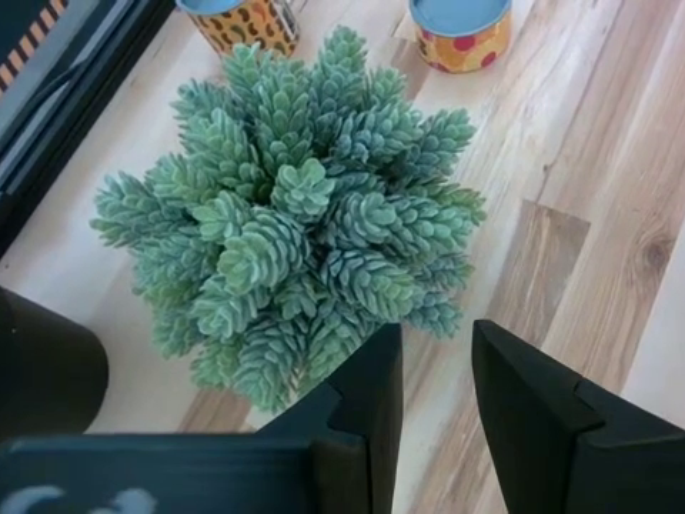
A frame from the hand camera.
How far off is pixel (59, 311) from whoever took this picture? -> about 32.8 centimetres
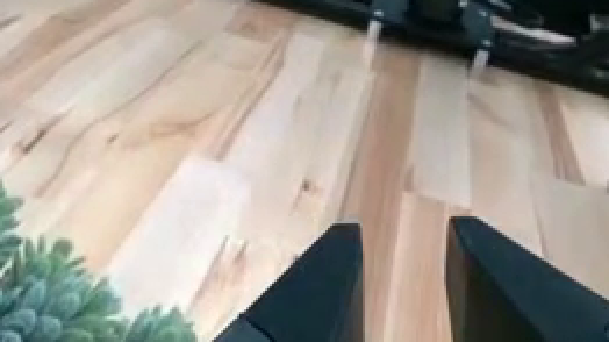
How far off is pixel (396, 73) from whoever took this picture? -> about 66.2 centimetres
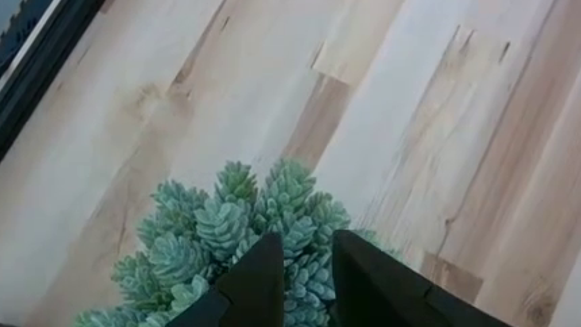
How far off is pixel (580, 164) from whoever took this picture? -> about 30.2 centimetres
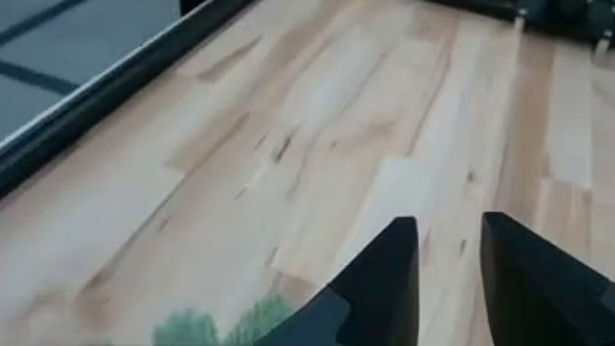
How far off is pixel (54, 236) from whoever took this picture? -> about 39.7 centimetres
